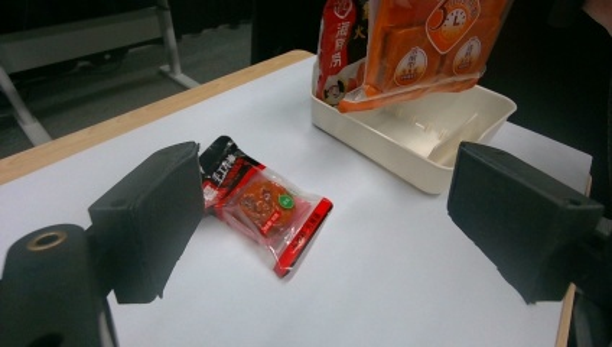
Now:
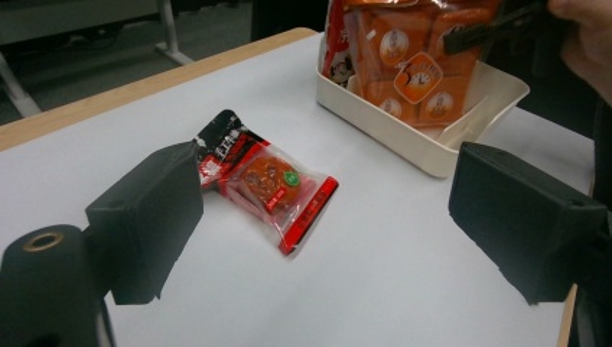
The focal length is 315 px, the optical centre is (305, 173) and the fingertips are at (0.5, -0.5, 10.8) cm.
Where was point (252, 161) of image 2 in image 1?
[248, 185]
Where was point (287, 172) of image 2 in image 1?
[282, 195]
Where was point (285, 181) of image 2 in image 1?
[279, 204]
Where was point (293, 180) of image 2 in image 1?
[288, 202]
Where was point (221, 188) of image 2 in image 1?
[218, 213]
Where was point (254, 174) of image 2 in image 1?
[250, 198]
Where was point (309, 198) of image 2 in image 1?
[304, 220]
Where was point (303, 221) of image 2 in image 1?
[298, 243]
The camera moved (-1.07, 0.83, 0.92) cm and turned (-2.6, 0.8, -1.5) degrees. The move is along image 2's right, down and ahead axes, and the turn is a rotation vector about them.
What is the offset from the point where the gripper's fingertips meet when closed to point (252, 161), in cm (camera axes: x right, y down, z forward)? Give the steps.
Match in image 1: (248, 185)
Lens distortion: small
With the camera's turn undone = (248, 185) rotated by (2.6, -0.8, 1.5) degrees = (243, 169)
Parallax in x = 243 - 252 = -9 px, too small to triangulate
Depth ≈ 32.3 cm
Right of the camera = (x - centre x) · depth / focal length = (252 - 305) · 32.3 / 315 = -5.4 cm
Down from the camera = (y - centre y) · depth / focal length = (161 - 173) · 32.3 / 315 = -1.2 cm
Offset = (right, down, depth) - fingertips = (-5.4, -1.2, 32.3) - (0.5, -0.5, 10.8) = (-5.9, -0.7, 21.5) cm
If I closed now, would that point be between the fingertips? no
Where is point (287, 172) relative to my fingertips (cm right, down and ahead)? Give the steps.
Match in image 1: (282, 195)
Lens distortion: small
With the camera's turn undone = (282, 195) rotated by (2.6, -0.8, 1.5) degrees = (277, 180)
Parallax in x = 277 - 287 = -10 px
Pixels from centre = 277 - 305 = -28 px
Depth = (focal length · move right - pixels from centre · move ahead) / parallax = (315 · (-1.07) - (-28) · 0.92) / (-10) = (-337.05 - (-25.76)) / (-10) = -311.29 / (-10) = 31.1 cm
Right of the camera = (x - centre x) · depth / focal length = (287 - 305) · 31.1 / 315 = -1.8 cm
Down from the camera = (y - centre y) · depth / focal length = (172 - 173) · 31.1 / 315 = -0.1 cm
Offset = (right, down, depth) - fingertips = (-1.8, -0.1, 31.1) - (0.5, -0.5, 10.8) = (-2.3, 0.4, 20.3) cm
If I closed now, would that point be between the fingertips? no
